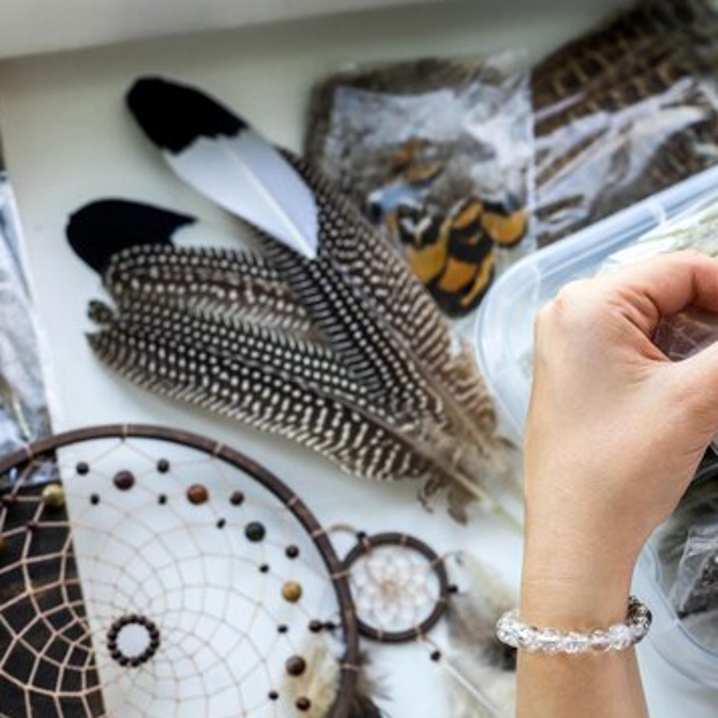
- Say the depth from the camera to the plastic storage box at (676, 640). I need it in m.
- 0.965 m, roughly.
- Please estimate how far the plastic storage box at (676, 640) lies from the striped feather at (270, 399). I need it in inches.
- It's about 9.5 in.
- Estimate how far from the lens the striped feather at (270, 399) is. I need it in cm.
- Approximately 96.6 cm.
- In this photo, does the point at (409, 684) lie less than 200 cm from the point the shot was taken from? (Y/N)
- Y
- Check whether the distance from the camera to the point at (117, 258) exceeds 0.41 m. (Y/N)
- Y
